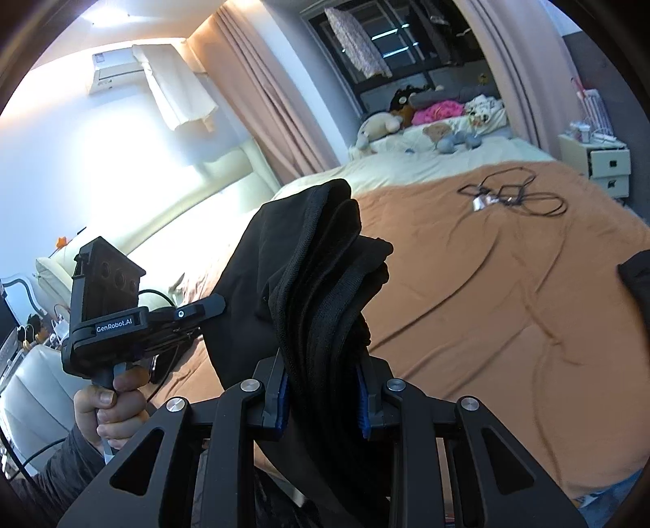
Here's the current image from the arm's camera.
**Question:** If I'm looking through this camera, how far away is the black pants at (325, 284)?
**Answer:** About 9.2 centimeters

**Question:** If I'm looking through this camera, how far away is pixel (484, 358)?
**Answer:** About 30.5 centimeters

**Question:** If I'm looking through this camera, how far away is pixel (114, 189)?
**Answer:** About 100.5 centimeters

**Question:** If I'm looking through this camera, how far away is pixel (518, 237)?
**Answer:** About 46.0 centimeters

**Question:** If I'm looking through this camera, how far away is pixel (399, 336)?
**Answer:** About 41.4 centimeters

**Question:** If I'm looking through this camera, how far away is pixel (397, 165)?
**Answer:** About 126.9 centimeters

